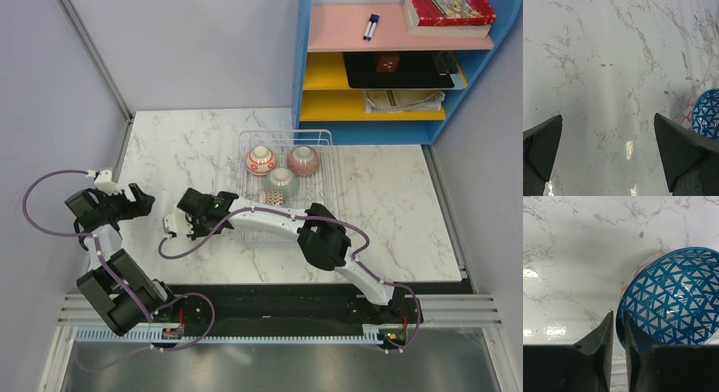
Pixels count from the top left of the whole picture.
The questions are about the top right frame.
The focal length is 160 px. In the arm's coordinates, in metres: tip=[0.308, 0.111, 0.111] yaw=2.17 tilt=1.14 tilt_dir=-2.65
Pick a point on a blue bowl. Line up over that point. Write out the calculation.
Blue bowl: pixel (715, 116)
Going straight down, the gripper lands at: (593, 126)
Gap right in the picture ≈ 0.214 m
Gap up in the picture ≈ 0.019 m
Picture right, in the arm's axes = (cos(yaw), sin(yaw)) = (cos(2.17), sin(2.17)) = (-0.564, 0.826)
Picture up, in the arm's axes = (-sin(yaw), cos(yaw)) = (-0.826, -0.564)
Move = gap right · picture right + gap up · picture up = 0.214 · (-0.564, 0.826) + 0.019 · (-0.826, -0.564) = (-0.136, 0.166) m
Target = tip + move = (0.308, 0.111) + (-0.136, 0.166) = (0.172, 0.277) m
Distance to move = √((-0.136)² + 0.166²) = 0.215 m
Lined up before moving (within 0.02 m)? 0.215 ≥ 0.02, so no
